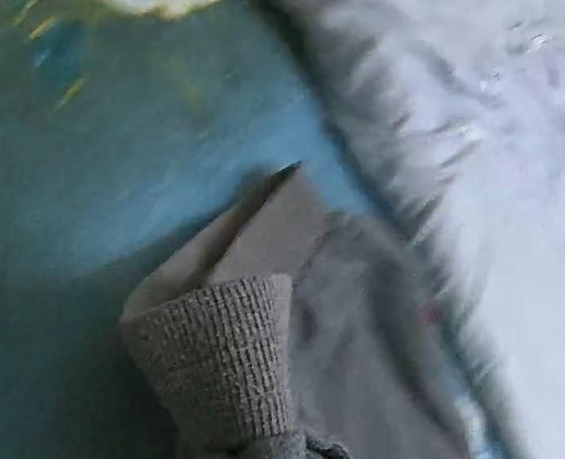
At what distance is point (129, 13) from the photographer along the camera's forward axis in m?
0.29

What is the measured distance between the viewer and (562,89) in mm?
906

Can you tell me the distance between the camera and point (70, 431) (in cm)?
20.3

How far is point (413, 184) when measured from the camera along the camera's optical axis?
39.7 cm

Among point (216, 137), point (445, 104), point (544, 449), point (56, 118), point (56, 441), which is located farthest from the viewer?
point (544, 449)

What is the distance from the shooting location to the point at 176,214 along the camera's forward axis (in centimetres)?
28.0

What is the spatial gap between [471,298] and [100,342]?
0.33 metres

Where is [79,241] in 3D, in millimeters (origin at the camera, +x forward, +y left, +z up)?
(233, 98, -3)

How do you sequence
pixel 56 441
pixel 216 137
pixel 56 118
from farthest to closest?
pixel 216 137
pixel 56 118
pixel 56 441

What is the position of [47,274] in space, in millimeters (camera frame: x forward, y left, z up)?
(216, 108, -17)

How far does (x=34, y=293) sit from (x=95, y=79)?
0.414 feet

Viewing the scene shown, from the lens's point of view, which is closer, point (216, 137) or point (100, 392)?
point (100, 392)

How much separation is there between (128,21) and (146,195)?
117mm

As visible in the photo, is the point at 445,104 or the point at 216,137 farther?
the point at 445,104

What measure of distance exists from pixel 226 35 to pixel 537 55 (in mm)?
712

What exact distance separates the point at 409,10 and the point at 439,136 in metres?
0.11

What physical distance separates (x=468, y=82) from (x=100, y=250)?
39.6 centimetres

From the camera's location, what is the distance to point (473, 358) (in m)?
0.45

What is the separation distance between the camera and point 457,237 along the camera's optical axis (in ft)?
1.36

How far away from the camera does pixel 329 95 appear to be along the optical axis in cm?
38.8

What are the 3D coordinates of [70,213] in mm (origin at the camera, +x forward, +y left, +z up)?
(233, 103, 11)

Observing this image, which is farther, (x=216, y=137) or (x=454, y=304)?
(x=454, y=304)

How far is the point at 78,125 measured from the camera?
0.814 feet
